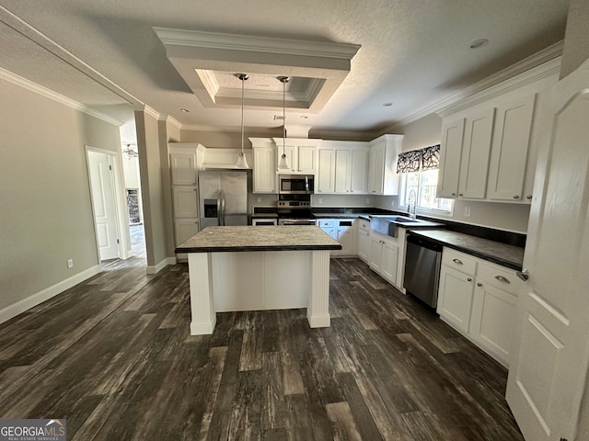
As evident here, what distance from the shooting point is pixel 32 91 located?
2895mm

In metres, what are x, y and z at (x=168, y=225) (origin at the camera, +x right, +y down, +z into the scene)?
(-2.43, 0.10, 4.54)

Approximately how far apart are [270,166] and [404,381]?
4035mm

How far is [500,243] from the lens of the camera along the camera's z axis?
254cm

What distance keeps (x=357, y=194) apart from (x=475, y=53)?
10.8 ft

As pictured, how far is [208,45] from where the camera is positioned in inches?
78.0

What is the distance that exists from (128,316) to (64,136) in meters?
2.80

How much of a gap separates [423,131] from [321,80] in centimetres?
219

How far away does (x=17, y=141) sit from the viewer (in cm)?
274

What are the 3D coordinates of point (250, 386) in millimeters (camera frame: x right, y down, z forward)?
(-332, 1263, 1785)

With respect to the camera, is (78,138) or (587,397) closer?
(587,397)

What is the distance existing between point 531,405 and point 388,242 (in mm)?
2463

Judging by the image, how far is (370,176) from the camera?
495 cm

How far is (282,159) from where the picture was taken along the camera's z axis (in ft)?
9.10

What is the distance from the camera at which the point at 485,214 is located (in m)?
2.75

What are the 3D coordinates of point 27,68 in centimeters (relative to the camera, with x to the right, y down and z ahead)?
(-286, -163, 251)

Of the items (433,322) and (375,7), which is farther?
(433,322)

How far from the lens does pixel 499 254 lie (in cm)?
207

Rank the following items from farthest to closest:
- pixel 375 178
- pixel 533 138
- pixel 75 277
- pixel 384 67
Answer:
pixel 375 178 > pixel 75 277 > pixel 384 67 > pixel 533 138

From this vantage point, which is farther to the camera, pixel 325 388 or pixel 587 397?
pixel 325 388

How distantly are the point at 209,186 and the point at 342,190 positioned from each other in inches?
107

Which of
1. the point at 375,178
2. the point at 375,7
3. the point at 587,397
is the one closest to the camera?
the point at 587,397

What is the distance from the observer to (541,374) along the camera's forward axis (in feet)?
4.23
